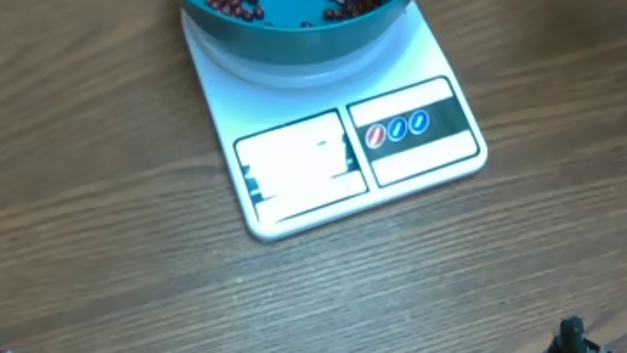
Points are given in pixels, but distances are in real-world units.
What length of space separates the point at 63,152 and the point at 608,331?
34.2 cm

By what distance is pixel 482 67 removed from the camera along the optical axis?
15.33 inches

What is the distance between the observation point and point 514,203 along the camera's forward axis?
35.4cm

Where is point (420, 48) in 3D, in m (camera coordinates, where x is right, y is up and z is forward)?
(0.068, 0.082, 0.366)

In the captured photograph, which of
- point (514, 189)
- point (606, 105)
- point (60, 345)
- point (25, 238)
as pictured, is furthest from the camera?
point (606, 105)

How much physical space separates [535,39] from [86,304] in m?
0.340

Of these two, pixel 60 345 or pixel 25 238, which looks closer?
pixel 60 345

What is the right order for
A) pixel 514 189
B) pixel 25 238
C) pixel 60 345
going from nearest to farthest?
pixel 60 345 < pixel 25 238 < pixel 514 189

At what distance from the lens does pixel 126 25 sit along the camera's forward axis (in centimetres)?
39.3

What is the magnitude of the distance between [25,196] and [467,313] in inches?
10.79

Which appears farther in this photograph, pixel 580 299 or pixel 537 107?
pixel 537 107

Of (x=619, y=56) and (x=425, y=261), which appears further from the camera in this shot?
(x=619, y=56)

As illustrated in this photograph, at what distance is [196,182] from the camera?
35.1 cm

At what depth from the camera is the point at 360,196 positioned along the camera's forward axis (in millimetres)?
336

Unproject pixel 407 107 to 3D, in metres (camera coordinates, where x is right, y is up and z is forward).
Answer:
(0.057, 0.043, 0.353)

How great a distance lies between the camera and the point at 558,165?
365 mm

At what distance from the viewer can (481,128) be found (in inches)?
14.65

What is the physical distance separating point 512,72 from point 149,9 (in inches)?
10.14

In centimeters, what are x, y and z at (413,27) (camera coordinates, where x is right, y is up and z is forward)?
(6.4, 9.7, 37.1)

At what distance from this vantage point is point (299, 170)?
1.104ft

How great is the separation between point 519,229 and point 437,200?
0.167 feet

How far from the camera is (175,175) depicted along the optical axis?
352 mm

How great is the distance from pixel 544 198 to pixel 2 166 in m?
0.340
